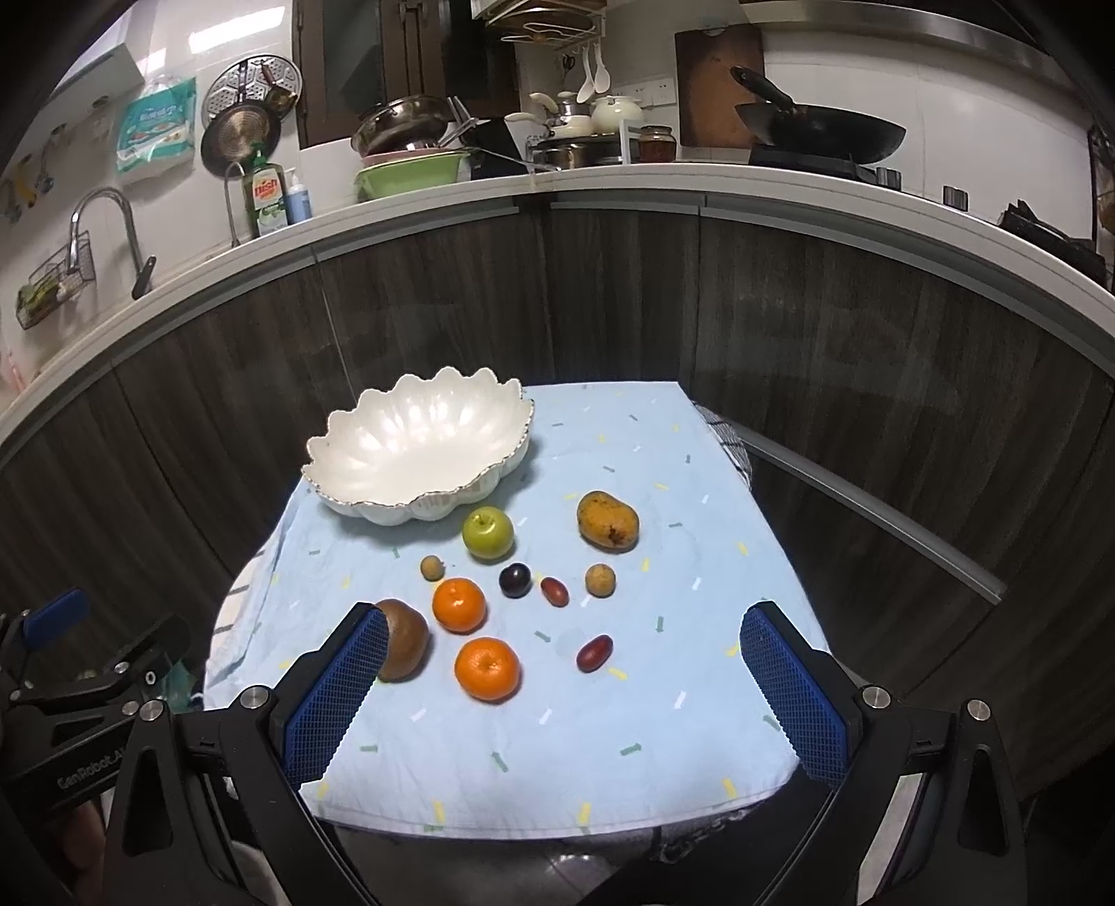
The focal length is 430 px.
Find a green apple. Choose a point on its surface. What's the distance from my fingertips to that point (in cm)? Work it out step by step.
Where the fingertips would meet: pixel (566, 599), depth ≈ 12.9 cm
Green apple: pixel (488, 532), depth ≈ 38.0 cm
Forward = object depth − fingertip depth = 38.0 − 12.9 = 25.1 cm
Right of the fingertips ≈ -6.8 cm
Down from the fingertips ≈ 1.0 cm
Total distance = √(forward² + right² + down²) = √(25.1² + (-6.8)² + 1.0²) = 26.0 cm
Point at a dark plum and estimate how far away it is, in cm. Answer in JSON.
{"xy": [514, 580], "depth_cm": 35.5}
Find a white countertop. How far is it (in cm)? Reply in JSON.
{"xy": [696, 184], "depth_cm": 44.5}
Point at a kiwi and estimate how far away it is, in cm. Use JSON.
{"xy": [405, 638], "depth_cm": 29.1}
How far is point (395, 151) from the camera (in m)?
0.755
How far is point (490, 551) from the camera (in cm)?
38.2
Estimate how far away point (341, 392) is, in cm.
67.4
